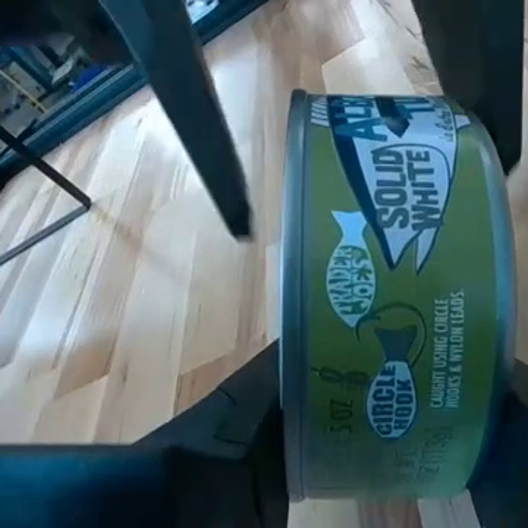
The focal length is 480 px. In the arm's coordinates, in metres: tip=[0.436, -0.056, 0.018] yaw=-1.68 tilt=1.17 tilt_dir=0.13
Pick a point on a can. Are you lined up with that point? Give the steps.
Can: pixel (399, 254)
Going straight down, the gripper lands at: (431, 408)
Gap right in the picture: about 0.022 m (measured parallel to the ground, though from here the point appears left of the landing spot)
Gap up in the picture: about -0.013 m (measured parallel to the ground, though from here the point appears above the landing spot)
Picture right, in the arm's axes = (cos(yaw), sin(yaw)) = (cos(-1.68), sin(-1.68)) = (-0.109, -0.994)
Picture up, in the arm's axes = (-sin(yaw), cos(yaw)) = (0.994, -0.109)
Move = gap right * picture right + gap up * picture up = 0.022 * (-0.109, -0.994) + (-0.013) * (0.994, -0.109) = (-0.015, -0.020) m
Target = tip + move = (0.436, -0.056) + (-0.015, -0.020) = (0.421, -0.076) m
Length of the move = sqrt((-0.015)^2 + (-0.020)^2) = 0.025 m
Lined up (within 0.02 m)? 0.025 >= 0.02, so no
